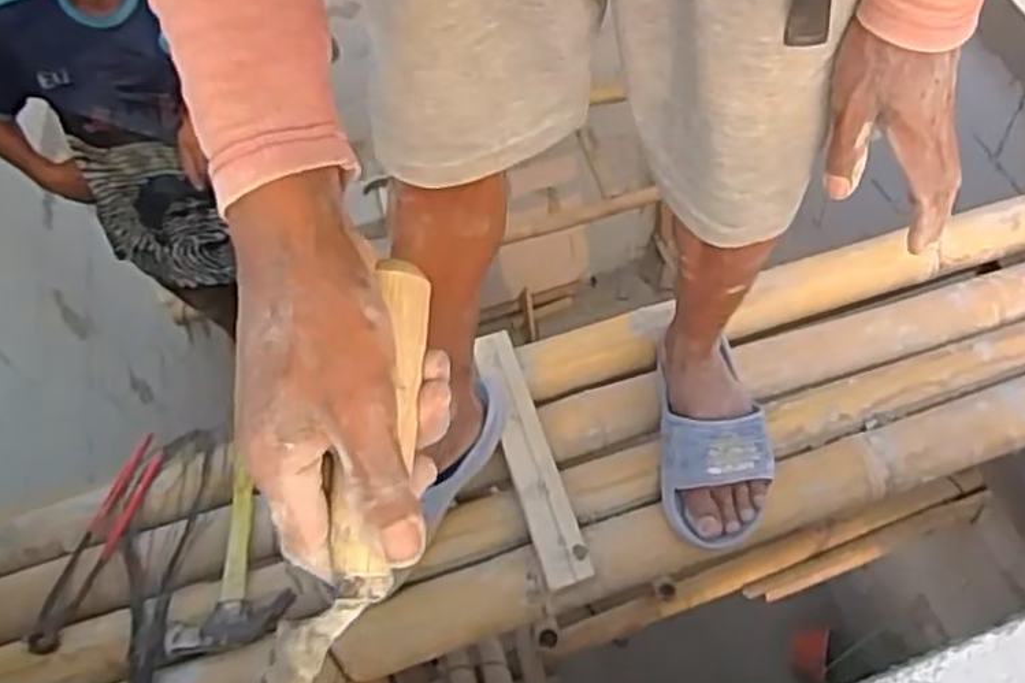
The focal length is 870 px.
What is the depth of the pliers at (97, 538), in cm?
92.0
